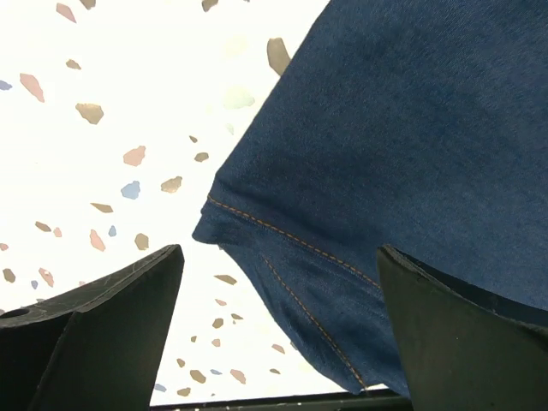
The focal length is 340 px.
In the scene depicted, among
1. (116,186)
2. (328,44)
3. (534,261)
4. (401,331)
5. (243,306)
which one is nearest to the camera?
(401,331)

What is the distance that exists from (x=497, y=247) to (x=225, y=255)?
7.01 inches

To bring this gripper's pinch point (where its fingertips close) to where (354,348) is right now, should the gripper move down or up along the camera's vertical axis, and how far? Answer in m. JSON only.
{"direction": "down", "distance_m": 0.080}

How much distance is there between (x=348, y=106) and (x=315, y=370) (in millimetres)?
217

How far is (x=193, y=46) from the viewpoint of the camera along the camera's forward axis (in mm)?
190

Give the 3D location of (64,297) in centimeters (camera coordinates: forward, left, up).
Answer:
(8.7, 5.6, -2.3)

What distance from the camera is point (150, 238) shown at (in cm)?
25.3

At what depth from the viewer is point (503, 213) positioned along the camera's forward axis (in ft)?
0.637

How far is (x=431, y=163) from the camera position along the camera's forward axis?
191 mm

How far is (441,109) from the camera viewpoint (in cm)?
17.9

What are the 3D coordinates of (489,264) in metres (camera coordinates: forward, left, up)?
(0.206, -0.129, -0.033)

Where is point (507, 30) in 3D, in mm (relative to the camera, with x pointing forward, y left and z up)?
(157, -107, 85)

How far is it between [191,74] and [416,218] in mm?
159

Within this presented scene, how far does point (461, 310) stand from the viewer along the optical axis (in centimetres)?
8.0

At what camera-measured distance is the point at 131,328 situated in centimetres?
9.9

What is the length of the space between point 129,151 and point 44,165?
71mm

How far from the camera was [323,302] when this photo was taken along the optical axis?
23.4 cm

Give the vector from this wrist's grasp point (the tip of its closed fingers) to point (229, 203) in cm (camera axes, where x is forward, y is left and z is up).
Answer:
(6.4, 3.1, 2.3)

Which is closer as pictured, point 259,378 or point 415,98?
point 415,98

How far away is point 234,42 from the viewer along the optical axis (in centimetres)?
18.6

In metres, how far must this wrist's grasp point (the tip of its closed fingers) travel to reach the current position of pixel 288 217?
0.066

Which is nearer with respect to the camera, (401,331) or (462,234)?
(401,331)

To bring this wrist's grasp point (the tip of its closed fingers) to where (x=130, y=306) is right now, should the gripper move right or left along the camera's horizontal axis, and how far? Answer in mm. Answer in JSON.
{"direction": "left", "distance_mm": 43}

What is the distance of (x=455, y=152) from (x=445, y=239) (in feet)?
0.174

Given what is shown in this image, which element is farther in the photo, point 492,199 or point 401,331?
point 492,199

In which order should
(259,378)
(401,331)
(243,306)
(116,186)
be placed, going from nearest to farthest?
1. (401,331)
2. (116,186)
3. (243,306)
4. (259,378)

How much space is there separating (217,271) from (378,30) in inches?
7.45
